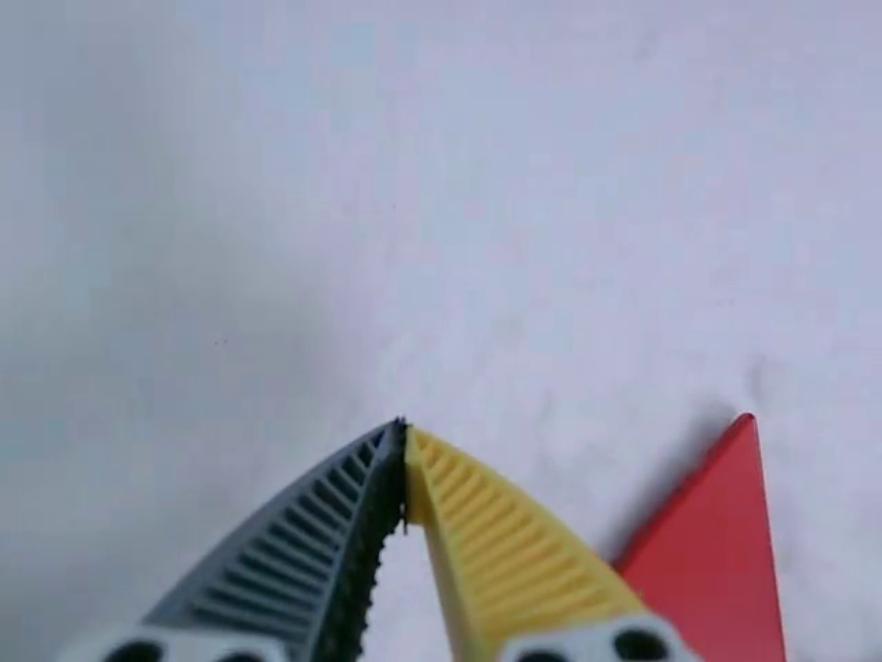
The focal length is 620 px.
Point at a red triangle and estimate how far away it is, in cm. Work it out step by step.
Position in the image: (710, 553)
Edge pixels: (619, 556), (771, 536)
Span in pixels = √((771 − 619)² + (556 − 536)²) = 153 px
Real span ≈ 3.8 cm
Depth = focal length × real span ÷ span in pixels = 620 × 3.8 ÷ 153 = 15.4 cm
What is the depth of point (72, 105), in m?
0.191
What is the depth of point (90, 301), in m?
0.177
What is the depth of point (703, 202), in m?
0.189
